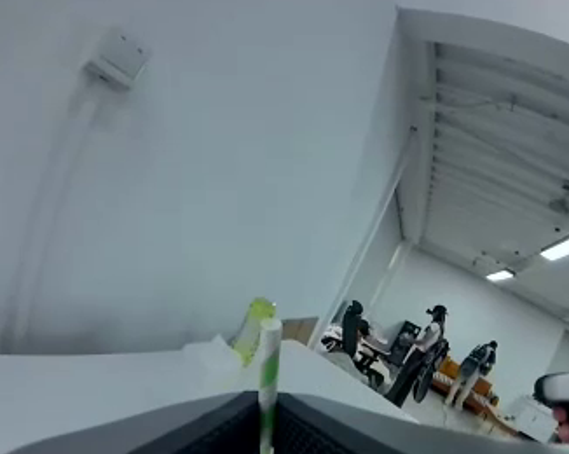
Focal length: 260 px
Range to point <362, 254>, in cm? Approx. 204.5 cm.
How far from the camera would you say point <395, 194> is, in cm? Approx. 361.7 cm.
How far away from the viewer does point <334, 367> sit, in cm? Approx. 83.5 cm.
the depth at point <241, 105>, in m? Approx. 0.613 m.
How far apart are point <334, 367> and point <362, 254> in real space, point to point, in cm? Approx. 131.7 cm.
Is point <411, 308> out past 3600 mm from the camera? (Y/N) Y.
